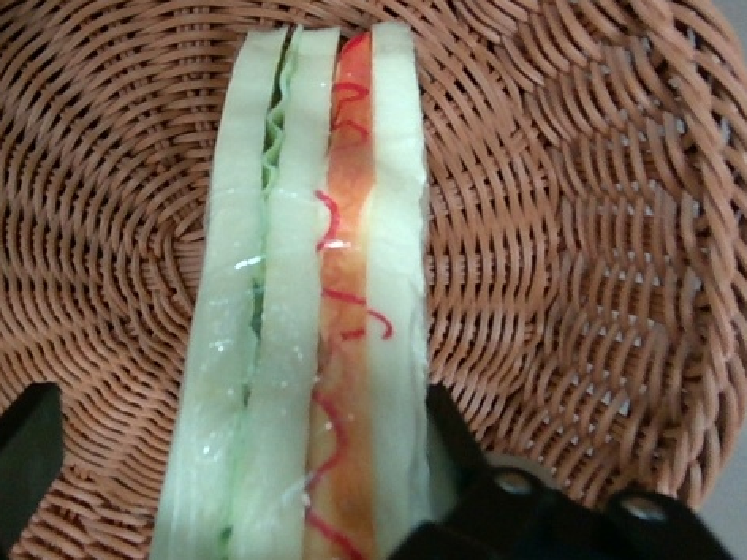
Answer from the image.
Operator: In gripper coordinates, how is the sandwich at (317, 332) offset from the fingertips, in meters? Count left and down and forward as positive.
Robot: [-0.018, -0.030, -0.031]
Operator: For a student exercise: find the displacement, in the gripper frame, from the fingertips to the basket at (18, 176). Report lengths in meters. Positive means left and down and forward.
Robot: [0.080, -0.051, 0.056]
